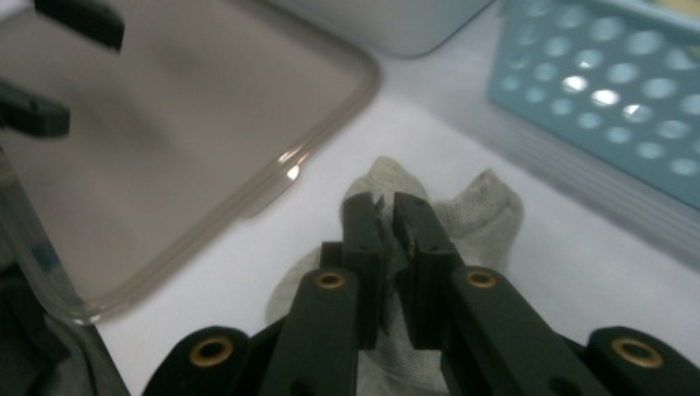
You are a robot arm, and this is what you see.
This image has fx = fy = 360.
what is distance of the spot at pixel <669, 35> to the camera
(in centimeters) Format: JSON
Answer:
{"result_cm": 13.3}
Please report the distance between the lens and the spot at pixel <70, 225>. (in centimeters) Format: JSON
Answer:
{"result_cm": 20.5}
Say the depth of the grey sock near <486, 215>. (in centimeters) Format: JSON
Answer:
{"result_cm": 16.7}
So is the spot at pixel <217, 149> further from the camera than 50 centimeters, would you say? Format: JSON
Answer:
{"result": false}
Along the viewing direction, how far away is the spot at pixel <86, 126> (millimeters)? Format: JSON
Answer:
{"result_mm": 244}
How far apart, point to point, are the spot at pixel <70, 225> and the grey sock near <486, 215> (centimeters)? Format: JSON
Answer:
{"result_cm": 22.8}
